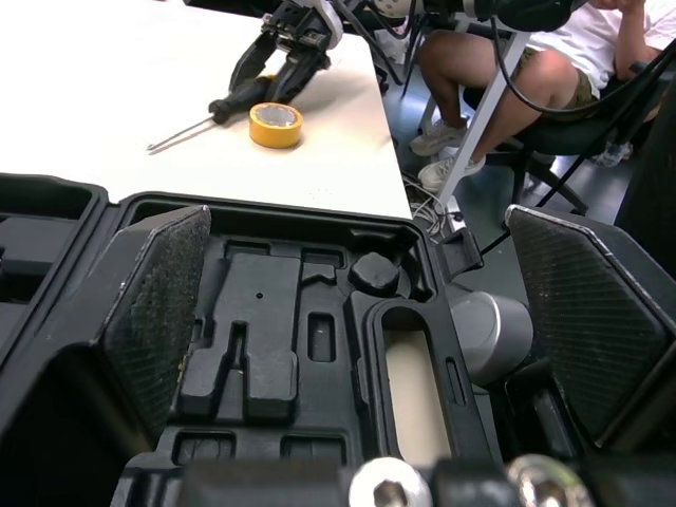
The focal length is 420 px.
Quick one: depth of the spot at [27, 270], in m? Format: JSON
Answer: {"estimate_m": 0.214}
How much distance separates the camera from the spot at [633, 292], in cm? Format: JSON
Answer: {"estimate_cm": 6.1}
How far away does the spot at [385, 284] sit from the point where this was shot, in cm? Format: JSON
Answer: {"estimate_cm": 26.0}
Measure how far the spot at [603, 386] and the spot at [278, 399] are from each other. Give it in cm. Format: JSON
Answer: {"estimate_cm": 15.2}
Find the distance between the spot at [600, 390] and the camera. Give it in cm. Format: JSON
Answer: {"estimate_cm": 6.7}
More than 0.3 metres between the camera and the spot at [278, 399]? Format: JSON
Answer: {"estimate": false}
